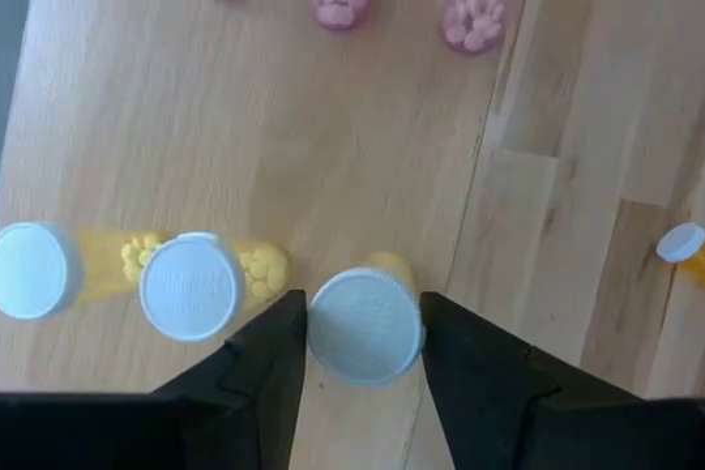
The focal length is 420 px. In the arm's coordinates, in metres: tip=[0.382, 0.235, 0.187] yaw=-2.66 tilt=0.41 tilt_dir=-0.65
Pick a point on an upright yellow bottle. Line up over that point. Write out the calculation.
Upright yellow bottle: at (364, 328)
Where the gripper would land: (370, 312)
Offset right in the image ≈ 0.000 m
Offset up in the image ≈ -0.001 m
Image right, in the arm's axes = (cos(yaw), sin(yaw)) = (cos(-2.66), sin(-2.66)) = (-0.886, -0.463)
Image up, in the arm's axes = (-sin(yaw), cos(yaw)) = (0.463, -0.886)
Move = offset right * image right + offset up * image up = 0.000 * (-0.886, -0.463) + (-0.001) * (0.463, -0.886) = (0.000, 0.001) m
Target = tip + move = (0.382, 0.235) + (0.000, 0.001) = (0.382, 0.236) m
Length of the move = sqrt(0.000^2 + 0.001^2) = 0.001 m
Lined up already (within 0.02 m)? 0.001 < 0.02, so yes
